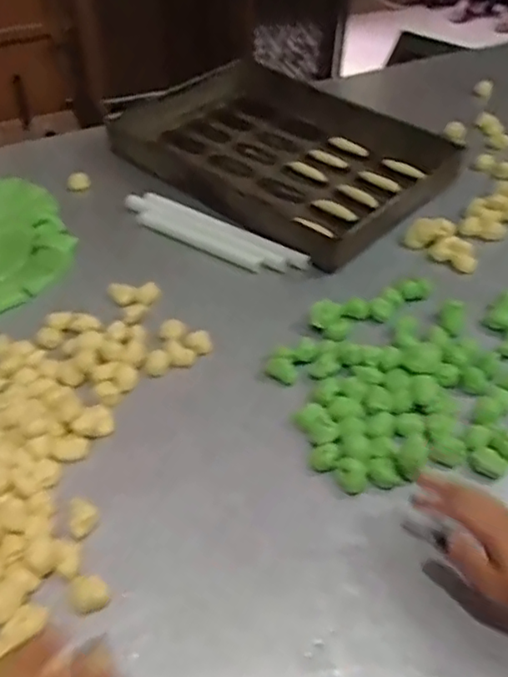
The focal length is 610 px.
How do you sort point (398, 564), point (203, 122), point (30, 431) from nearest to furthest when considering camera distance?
point (398, 564) < point (30, 431) < point (203, 122)

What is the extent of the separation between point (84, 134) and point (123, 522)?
0.72m

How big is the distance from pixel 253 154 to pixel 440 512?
2.450 ft

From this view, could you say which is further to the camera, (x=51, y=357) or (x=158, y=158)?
(x=158, y=158)

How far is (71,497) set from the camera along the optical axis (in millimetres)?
593

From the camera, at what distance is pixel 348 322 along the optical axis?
773 millimetres

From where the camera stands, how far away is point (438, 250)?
2.870 ft

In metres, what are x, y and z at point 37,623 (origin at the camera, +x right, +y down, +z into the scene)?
(-0.181, 0.239, 0.505)

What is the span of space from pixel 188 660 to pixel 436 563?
0.779 feet

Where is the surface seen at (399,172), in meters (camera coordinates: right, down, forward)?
(0.251, -0.286, 1.047)

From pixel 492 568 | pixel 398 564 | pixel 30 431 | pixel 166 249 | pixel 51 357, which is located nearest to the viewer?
pixel 492 568

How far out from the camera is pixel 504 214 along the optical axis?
927 mm

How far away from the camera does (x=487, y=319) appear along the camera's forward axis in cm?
78.9

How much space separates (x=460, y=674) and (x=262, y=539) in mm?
198

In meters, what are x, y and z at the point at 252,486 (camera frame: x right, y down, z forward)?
(-0.002, 0.152, 0.624)

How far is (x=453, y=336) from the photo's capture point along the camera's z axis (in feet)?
2.50

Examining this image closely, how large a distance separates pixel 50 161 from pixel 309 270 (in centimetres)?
48.9

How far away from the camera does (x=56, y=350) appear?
731 mm

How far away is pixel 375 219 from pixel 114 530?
547 mm

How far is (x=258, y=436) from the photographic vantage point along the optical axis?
2.175 ft

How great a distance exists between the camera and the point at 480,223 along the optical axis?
3.019 feet

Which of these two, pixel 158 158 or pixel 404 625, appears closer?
pixel 404 625
